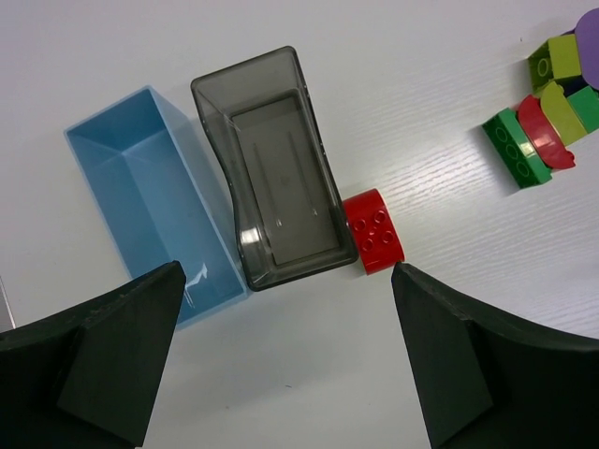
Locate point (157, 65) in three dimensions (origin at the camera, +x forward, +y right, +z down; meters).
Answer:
(0.334, -0.133, -0.147)

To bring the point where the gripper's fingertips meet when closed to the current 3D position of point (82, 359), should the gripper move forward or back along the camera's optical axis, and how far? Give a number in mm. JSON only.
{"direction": "back", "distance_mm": 66}

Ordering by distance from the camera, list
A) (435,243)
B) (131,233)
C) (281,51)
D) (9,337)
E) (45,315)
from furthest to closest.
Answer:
(45,315)
(435,243)
(131,233)
(281,51)
(9,337)

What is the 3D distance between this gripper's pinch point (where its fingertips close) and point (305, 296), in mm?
172

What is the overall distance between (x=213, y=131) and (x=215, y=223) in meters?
0.075

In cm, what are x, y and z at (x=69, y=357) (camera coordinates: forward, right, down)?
(7.8, -5.0, 2.9)

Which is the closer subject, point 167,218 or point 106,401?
point 106,401

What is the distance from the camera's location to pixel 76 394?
81 millimetres

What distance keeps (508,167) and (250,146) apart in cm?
21.8

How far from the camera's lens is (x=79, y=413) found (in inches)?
3.20

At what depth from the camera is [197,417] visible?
32.3cm

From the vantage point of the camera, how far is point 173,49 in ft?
1.092

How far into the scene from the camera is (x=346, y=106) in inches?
12.45

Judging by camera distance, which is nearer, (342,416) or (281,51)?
(281,51)

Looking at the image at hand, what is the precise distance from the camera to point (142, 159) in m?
0.329

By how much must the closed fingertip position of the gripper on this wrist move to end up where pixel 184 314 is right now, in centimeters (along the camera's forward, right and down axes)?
(12.7, -8.3, 4.9)

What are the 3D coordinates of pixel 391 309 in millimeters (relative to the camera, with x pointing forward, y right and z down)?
(309, 75, 71)

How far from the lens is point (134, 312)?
107 millimetres

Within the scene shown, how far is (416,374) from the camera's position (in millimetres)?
120

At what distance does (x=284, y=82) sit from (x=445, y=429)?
0.272m

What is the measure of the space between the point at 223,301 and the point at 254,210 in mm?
95

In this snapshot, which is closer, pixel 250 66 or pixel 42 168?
pixel 250 66

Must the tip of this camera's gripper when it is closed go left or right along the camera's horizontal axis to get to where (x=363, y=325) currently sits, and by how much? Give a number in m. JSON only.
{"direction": "right", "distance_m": 0.058}

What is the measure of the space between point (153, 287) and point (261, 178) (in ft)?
0.685

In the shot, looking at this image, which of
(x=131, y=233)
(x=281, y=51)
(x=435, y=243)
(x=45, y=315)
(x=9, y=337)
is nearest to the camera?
(x=9, y=337)

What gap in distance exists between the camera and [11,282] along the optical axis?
0.343m

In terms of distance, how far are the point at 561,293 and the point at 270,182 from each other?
257 millimetres
